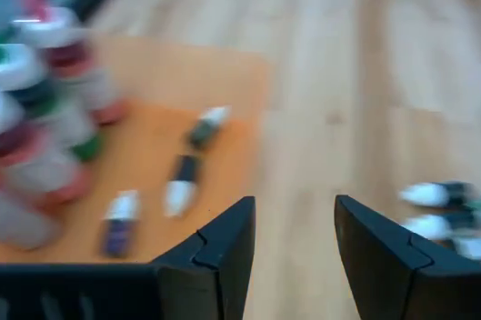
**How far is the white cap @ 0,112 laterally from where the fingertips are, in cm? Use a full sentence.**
The lateral offset of the white cap @ 0,112 from the gripper fingertips is 16 centimetres left.

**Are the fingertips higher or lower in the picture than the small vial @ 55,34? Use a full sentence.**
In the picture, the fingertips appear lower than the small vial @ 55,34.

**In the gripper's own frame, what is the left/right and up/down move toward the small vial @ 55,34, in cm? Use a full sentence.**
In the end effector's frame, pointing the fingers straight at the small vial @ 55,34 calls for a shift of 15 centimetres left and 7 centimetres up.

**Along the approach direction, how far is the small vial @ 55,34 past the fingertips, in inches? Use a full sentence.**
Counting only the direction the gripper points, the small vial @ 55,34 is ahead of the jaw tips by 4 inches.

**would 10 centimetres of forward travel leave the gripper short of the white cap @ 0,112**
no

